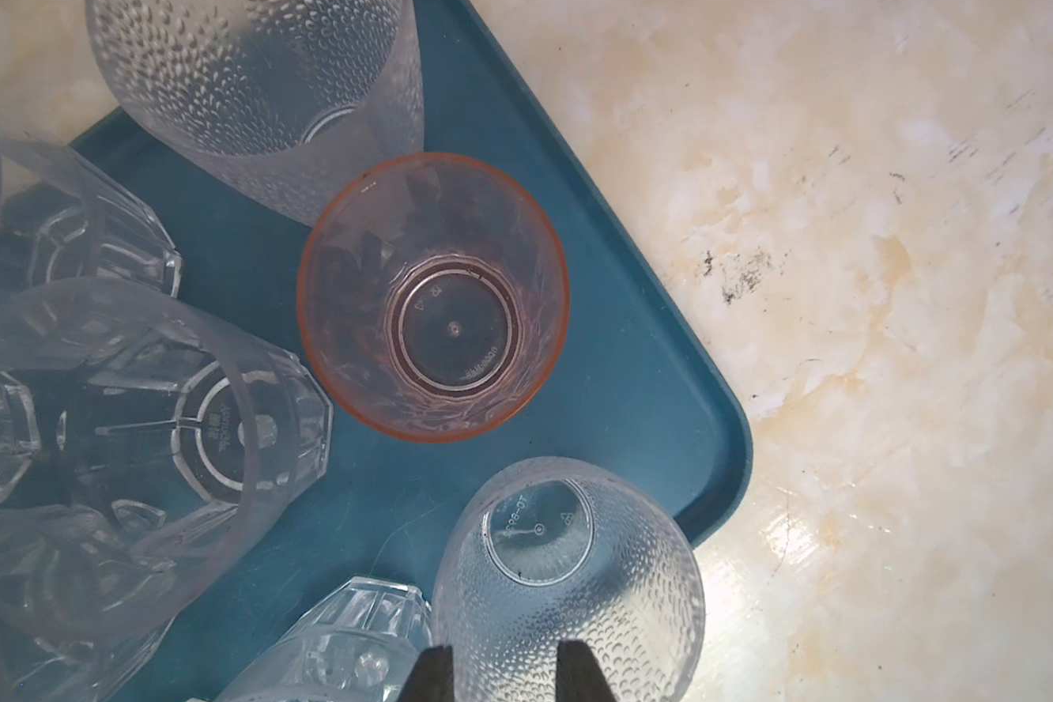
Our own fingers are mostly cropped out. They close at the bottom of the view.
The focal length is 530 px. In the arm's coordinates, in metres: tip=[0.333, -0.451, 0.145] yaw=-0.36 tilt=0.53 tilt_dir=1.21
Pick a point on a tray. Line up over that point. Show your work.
Tray: pixel (635, 407)
Spot straight below the gripper: (498, 527)
Offset right in the picture ~ 0.058 m
Offset up in the picture ~ 0.047 m
Picture right, in the arm's axes = (cos(yaw), sin(yaw)) = (cos(-0.36), sin(-0.36)) = (0.936, -0.352)
Picture up, in the arm's axes = (-sin(yaw), cos(yaw)) = (0.352, 0.936)
Move = offset right * picture right + offset up * picture up = 0.058 * (0.936, -0.352) + 0.047 * (0.352, 0.936) = (0.071, 0.024) m
New position = tip + move = (0.333, -0.451) + (0.071, 0.024) = (0.404, -0.427) m
Length of the move = sqrt(0.071**2 + 0.024**2) = 0.075 m
Lined up before the move (within 0.02 m)? 0.075 >= 0.02, so no
